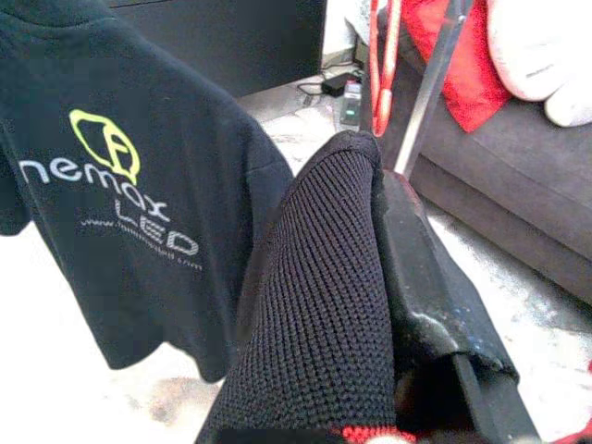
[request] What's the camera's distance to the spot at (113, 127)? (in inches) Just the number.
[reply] 12.0
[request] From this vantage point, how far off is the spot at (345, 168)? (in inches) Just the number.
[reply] 3.1
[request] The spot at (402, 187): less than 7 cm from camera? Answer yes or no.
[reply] No
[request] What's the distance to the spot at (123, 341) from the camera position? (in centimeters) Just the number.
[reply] 59.1
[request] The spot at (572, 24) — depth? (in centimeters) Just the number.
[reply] 73.1
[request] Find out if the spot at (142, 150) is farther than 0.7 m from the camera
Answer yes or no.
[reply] No
